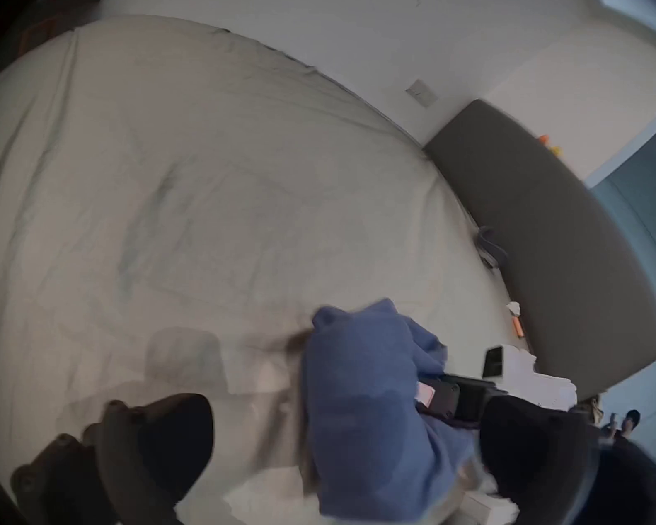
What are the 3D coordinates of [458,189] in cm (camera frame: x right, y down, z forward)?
(61.5, -36.2, 99.0)

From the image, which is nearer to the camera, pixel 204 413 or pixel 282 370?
pixel 204 413

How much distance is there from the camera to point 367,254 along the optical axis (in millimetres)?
305

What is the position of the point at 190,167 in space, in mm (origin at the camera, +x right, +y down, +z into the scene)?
(-148, -103, 216)

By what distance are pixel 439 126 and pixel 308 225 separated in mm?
1403

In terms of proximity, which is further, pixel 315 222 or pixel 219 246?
pixel 315 222

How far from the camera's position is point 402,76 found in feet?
3.187

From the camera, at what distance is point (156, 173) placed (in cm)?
18.7

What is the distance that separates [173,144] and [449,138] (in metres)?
1.367

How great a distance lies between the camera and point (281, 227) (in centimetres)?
24.5

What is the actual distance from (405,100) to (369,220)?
118.3 cm

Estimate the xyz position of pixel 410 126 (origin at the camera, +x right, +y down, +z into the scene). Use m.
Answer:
(0.477, -0.828, 1.220)

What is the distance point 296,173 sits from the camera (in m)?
0.318

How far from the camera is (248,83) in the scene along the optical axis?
41.6 centimetres

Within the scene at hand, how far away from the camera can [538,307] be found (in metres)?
0.552

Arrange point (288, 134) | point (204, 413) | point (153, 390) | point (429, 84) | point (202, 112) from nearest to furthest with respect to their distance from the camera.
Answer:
point (204, 413) → point (153, 390) → point (202, 112) → point (288, 134) → point (429, 84)

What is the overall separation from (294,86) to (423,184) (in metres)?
0.499

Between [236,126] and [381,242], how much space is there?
28.0cm

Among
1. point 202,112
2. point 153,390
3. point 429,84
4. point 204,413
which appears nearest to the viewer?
point 204,413

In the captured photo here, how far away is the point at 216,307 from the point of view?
16.2cm

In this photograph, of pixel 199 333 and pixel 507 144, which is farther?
pixel 507 144

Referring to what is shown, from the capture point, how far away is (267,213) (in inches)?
9.60

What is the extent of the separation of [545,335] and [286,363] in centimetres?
79.8
